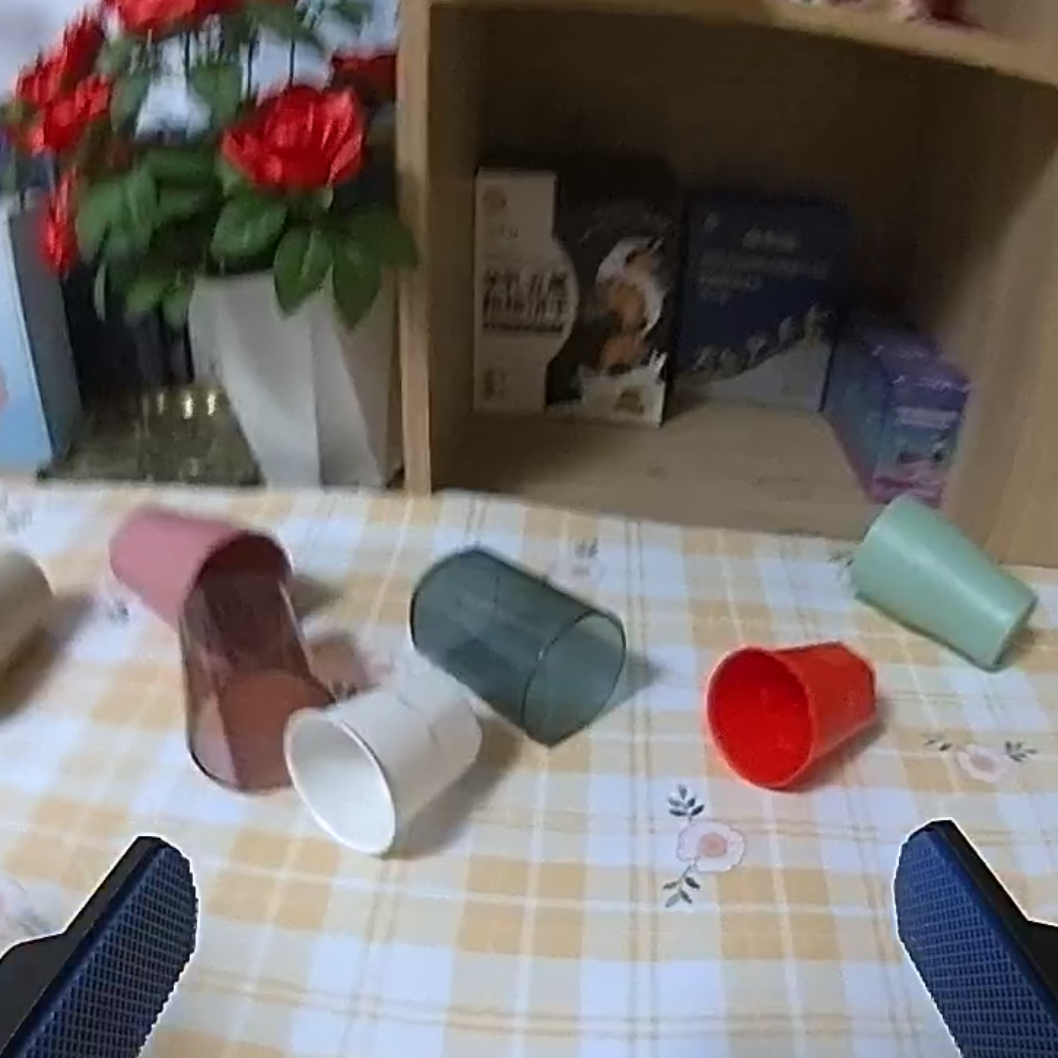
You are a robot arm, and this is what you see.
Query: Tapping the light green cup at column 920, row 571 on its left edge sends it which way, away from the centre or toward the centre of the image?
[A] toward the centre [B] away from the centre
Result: B
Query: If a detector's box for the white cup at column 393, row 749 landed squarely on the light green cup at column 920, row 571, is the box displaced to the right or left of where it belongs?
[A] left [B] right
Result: B
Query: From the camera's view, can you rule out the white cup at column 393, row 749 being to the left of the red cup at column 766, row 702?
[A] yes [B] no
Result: B
